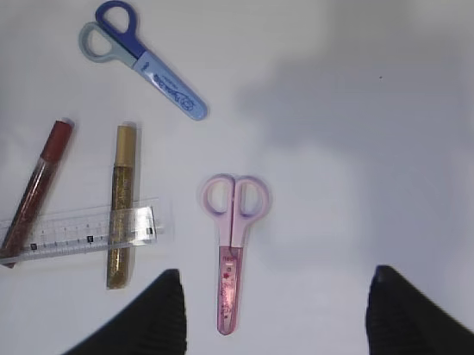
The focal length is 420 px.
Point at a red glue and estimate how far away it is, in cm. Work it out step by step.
Position in the image: (39, 184)
Edges: (5, 263), (68, 120)
Size in pixels = √((68 - 5)² + (263 - 120)²) = 156 px
Real size ≈ 12.9 cm
Depth = focal length · real size / size in pixels = 420 · 12.9 / 156 = 34.7 cm
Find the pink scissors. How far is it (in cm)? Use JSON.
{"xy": [231, 250], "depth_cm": 32.8}
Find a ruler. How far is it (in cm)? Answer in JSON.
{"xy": [78, 231], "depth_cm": 34.3}
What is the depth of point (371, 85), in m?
0.314
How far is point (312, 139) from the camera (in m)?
0.321
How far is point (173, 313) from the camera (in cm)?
10.5
